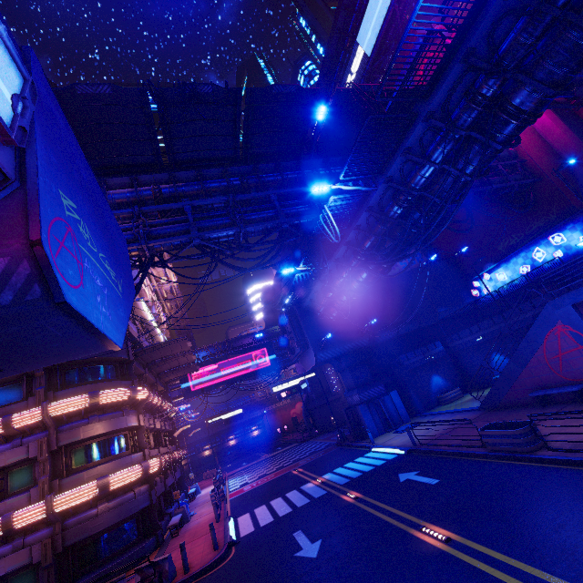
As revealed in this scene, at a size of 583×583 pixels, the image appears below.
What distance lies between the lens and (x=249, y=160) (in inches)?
704

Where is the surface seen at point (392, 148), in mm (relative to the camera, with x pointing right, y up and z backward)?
(4306, 6137, -12469)

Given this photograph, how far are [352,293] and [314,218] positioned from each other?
25.0 ft

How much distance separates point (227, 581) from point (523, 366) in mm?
17379

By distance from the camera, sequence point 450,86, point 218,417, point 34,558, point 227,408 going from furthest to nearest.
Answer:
point 227,408
point 218,417
point 34,558
point 450,86

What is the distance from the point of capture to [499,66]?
9086mm

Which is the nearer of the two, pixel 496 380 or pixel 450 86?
pixel 450 86

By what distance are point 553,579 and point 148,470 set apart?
62.8 ft

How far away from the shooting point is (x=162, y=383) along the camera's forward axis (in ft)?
111

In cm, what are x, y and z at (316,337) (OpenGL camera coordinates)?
(227, -417, -2641)

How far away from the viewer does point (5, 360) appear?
617 centimetres

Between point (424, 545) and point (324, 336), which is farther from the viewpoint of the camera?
point (324, 336)

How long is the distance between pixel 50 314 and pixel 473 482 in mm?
13884

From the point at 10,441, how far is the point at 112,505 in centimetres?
662

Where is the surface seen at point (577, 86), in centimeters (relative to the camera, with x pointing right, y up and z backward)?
(1913, 1370, -1953)

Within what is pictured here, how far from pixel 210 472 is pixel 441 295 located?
38217mm

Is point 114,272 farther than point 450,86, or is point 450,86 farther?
point 450,86

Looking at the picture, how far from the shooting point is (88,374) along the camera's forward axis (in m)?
18.9

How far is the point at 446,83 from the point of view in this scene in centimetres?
974

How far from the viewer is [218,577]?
11.1m

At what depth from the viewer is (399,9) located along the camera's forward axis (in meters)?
33.1

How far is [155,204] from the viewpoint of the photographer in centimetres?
1616

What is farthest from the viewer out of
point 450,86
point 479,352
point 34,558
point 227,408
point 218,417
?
point 227,408
